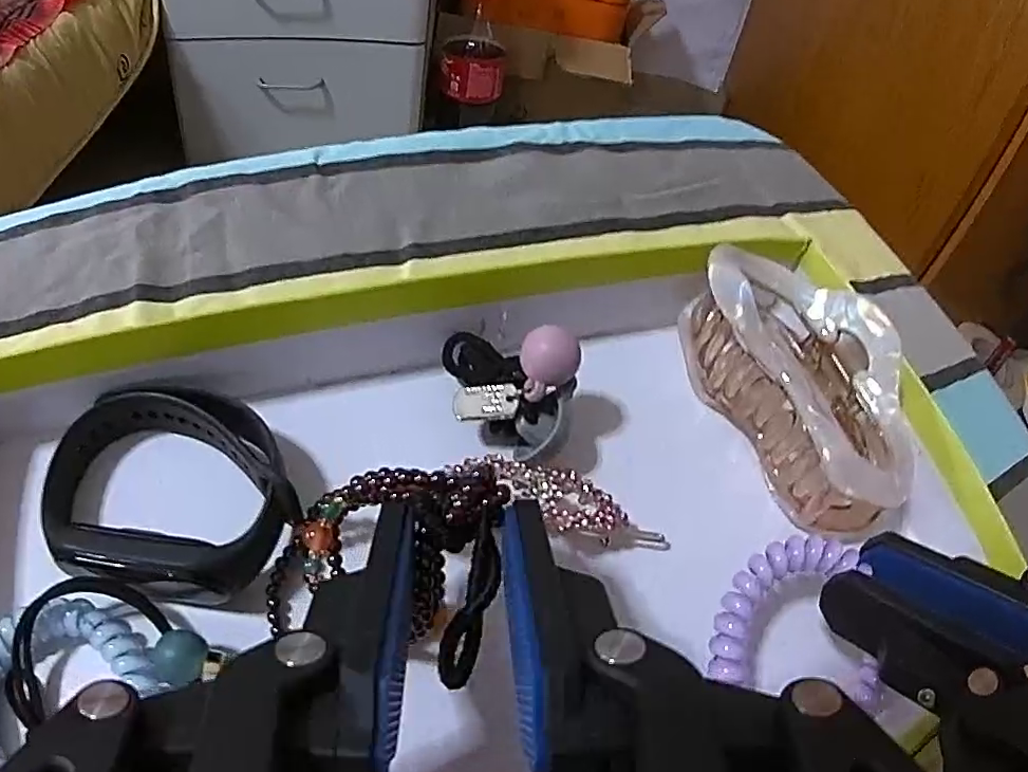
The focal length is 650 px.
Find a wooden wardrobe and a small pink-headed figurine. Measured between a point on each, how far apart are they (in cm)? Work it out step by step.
Wooden wardrobe: pixel (949, 43), depth ≈ 50.6 cm
Small pink-headed figurine: pixel (549, 354), depth ≈ 15.4 cm
Difference in the image plane ≈ 63.2 cm
Depth difference = 50.6 - 15.4 = 35.2 cm
Straight-line distance = √(difference in the image plane² + depth difference²) = √(63.2² + 35.2²) = 72.3 cm
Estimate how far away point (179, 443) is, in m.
0.16
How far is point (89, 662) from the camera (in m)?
0.12
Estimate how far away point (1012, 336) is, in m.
0.60
